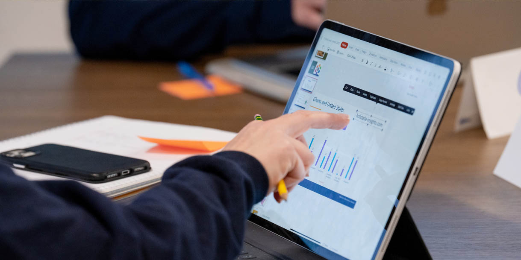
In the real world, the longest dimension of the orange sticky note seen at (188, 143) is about 92 millimetres.
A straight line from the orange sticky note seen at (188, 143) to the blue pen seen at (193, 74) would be 417 millimetres long.
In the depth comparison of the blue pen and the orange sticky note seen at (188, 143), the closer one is the orange sticky note.
